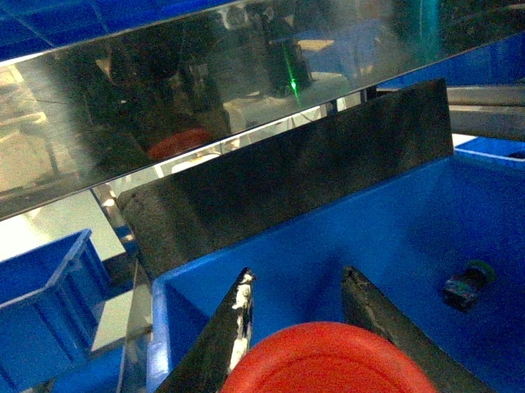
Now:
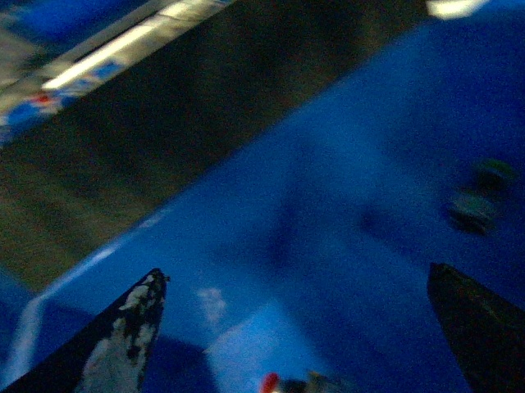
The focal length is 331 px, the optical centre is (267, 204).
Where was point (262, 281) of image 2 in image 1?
[296, 309]
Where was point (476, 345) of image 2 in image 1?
on the gripper
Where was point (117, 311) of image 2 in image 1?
on the gripper
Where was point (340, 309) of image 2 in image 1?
hidden
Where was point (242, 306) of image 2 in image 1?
[278, 325]
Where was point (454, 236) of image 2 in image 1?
[445, 310]
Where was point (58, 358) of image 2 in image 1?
on the gripper
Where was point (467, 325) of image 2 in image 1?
on the gripper
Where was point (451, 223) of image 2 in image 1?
[444, 300]
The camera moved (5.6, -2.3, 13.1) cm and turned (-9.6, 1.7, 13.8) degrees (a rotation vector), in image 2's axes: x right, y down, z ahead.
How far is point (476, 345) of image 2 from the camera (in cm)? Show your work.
Same point in image 1: it moves with the camera, so can't triangulate
Estimated depth ≈ 8.0 cm
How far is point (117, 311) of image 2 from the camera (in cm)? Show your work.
Same point in image 1: it moves with the camera, so can't triangulate
Estimated depth ≈ 7.6 cm
